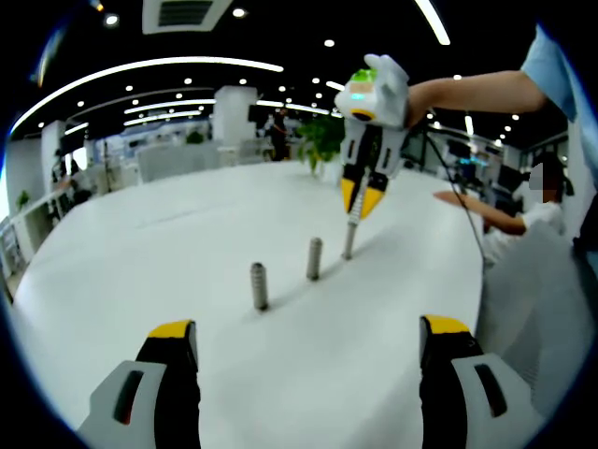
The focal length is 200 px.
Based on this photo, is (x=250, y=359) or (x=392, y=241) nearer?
(x=250, y=359)

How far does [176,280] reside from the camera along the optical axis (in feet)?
0.727

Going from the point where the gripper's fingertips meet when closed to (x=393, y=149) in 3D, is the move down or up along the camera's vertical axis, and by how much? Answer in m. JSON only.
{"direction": "up", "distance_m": 0.154}

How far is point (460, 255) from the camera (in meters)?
0.313

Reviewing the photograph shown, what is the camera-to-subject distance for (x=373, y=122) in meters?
0.194

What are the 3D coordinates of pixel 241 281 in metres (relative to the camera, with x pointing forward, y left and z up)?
(0.239, 0.082, -0.066)

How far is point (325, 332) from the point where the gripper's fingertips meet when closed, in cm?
7.8

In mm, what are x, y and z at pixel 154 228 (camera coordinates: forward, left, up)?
(341, 326, 1)

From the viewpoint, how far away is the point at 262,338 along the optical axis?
0.167 m

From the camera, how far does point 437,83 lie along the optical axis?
6.93 inches

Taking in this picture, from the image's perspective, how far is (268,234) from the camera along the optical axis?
35.4 centimetres

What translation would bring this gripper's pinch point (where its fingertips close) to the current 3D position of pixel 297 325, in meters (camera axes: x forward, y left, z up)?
(0.069, 0.011, -0.038)

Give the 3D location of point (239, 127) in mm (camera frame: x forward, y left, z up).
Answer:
(4305, 1636, 2526)

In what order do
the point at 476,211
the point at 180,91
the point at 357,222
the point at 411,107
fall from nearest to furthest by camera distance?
1. the point at 411,107
2. the point at 357,222
3. the point at 476,211
4. the point at 180,91

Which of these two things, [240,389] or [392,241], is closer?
[240,389]

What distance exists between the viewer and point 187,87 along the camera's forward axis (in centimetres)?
357.0

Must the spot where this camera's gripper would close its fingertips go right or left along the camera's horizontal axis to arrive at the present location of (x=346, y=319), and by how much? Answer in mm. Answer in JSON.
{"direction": "right", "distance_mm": 40}

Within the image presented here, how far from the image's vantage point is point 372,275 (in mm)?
264

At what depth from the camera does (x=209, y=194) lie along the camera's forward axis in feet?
1.845

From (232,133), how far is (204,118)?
179.2cm

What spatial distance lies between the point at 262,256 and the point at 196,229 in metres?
0.168

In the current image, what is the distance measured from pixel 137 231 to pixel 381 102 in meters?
0.491

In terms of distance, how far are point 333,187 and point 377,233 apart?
13.96 inches

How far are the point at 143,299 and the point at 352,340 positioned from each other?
0.822 ft

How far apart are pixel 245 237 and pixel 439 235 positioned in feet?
1.400

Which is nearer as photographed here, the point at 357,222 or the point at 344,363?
the point at 344,363

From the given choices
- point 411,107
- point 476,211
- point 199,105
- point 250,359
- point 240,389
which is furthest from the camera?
point 199,105
